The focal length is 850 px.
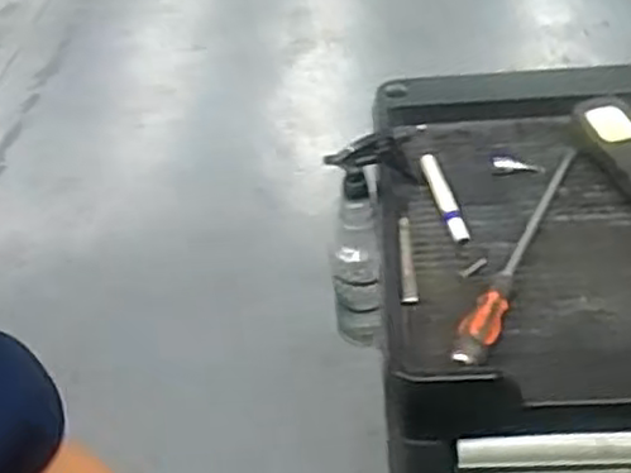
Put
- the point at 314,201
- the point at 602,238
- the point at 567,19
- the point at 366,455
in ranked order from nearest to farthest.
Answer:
the point at 602,238 → the point at 366,455 → the point at 314,201 → the point at 567,19

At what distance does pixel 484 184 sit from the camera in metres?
0.929

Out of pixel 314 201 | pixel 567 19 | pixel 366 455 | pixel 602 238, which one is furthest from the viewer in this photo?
pixel 567 19

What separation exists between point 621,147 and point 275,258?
1241mm

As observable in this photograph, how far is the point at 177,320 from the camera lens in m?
2.113

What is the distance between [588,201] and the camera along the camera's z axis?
35.46 inches

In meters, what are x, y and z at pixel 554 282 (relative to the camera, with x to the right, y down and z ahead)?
(0.229, 0.044, 0.810)

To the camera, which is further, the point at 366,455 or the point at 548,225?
the point at 366,455

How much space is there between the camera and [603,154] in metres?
0.915

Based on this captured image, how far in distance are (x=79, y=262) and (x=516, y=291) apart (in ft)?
5.279

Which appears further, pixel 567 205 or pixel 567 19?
pixel 567 19

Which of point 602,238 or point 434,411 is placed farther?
point 602,238

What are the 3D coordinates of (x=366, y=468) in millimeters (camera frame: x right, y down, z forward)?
(105, 482, 1759)

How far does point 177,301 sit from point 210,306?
0.093 m

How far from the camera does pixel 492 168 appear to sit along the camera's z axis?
932mm

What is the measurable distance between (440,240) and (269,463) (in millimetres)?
1165

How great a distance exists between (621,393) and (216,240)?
152.4 centimetres

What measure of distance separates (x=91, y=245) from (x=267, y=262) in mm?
491

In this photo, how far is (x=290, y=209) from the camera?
213.4cm

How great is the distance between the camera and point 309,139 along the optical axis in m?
2.398

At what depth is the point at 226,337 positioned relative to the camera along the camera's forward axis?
80.76 inches

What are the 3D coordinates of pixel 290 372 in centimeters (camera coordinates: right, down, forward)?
(-5.8, 31.0, 193.5)

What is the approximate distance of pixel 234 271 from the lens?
210.0 cm
